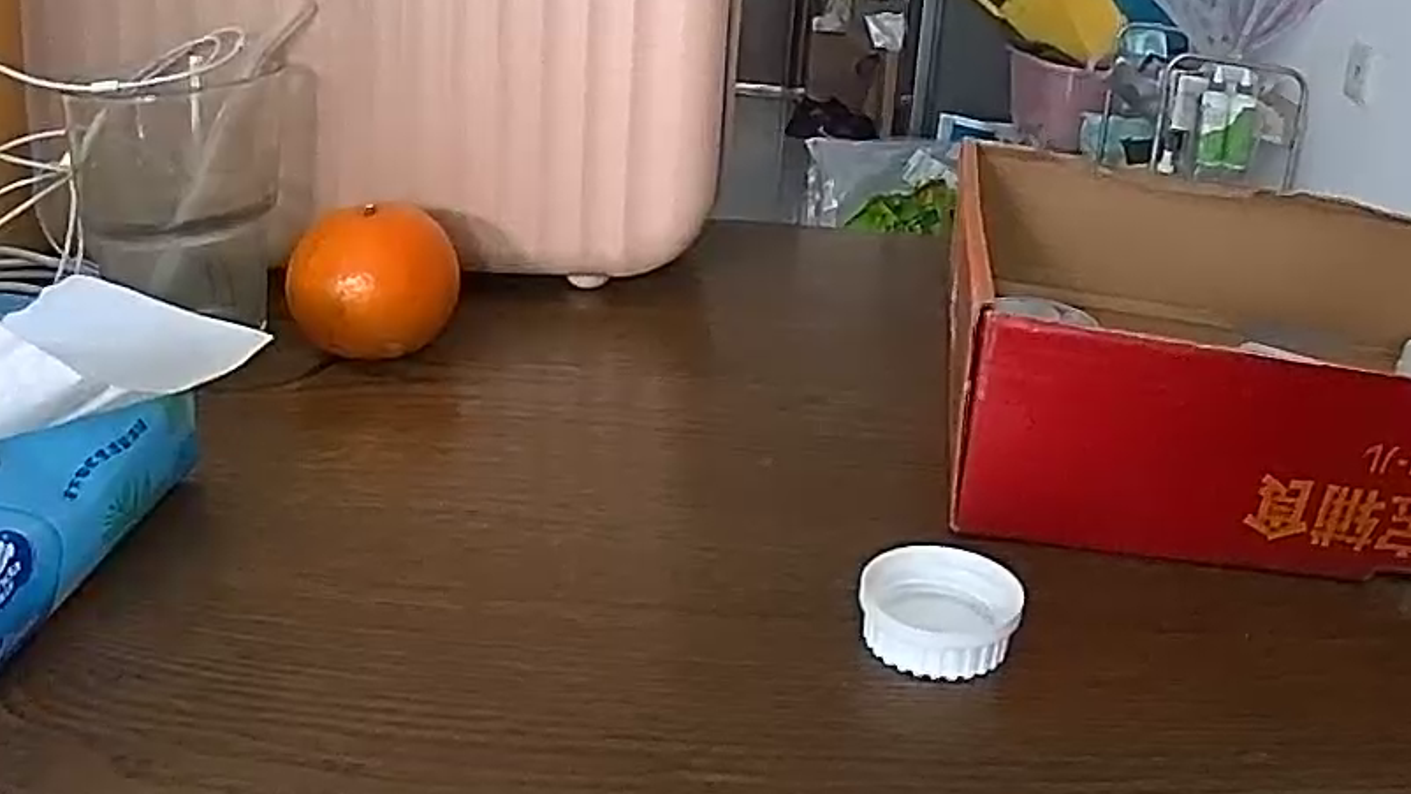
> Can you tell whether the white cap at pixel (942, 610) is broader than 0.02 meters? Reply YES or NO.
YES
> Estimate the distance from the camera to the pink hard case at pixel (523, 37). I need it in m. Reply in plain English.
Estimated at 0.465 meters.
